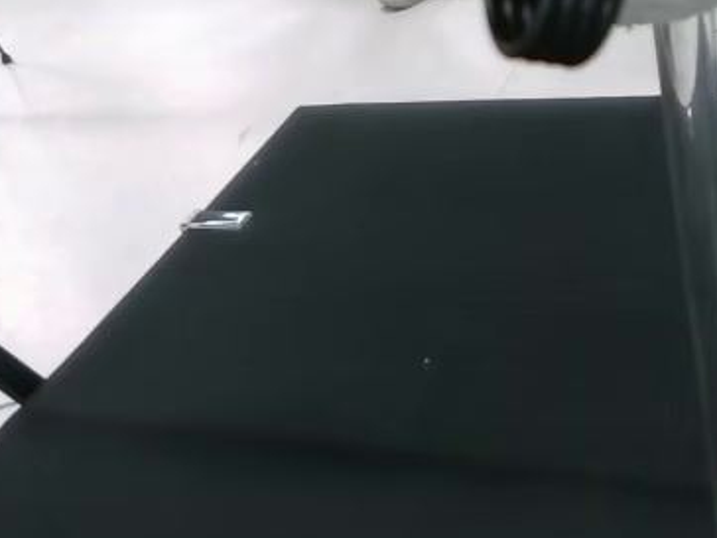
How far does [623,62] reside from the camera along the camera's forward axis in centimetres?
242.6

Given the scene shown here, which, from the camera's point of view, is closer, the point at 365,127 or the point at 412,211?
the point at 412,211

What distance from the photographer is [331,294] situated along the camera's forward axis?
2.257 feet

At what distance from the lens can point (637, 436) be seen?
0.528m

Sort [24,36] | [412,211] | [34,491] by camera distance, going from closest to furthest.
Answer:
1. [34,491]
2. [412,211]
3. [24,36]

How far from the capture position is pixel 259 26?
10.145 feet

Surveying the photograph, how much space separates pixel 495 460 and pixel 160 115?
2.372 meters

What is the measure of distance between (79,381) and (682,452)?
34.2 centimetres

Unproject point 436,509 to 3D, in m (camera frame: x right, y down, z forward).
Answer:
(0.034, 0.106, 0.526)

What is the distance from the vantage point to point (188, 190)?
2.480 metres

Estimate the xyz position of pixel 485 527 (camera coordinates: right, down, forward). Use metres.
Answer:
(0.054, 0.111, 0.509)

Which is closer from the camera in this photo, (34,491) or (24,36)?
(34,491)

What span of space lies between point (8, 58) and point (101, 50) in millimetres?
300

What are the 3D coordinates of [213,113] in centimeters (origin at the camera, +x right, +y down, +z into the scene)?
(-32.1, -34.8, 274.7)

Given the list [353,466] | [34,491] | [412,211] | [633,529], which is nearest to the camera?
[633,529]

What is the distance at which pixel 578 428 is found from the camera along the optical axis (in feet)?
1.779

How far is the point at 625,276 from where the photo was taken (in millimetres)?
626

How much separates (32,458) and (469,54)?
6.988ft

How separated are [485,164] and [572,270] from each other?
0.457ft

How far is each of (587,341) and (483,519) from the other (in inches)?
4.79

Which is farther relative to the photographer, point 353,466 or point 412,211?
point 412,211

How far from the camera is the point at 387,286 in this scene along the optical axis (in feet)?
2.230

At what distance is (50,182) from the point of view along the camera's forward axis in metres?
2.683
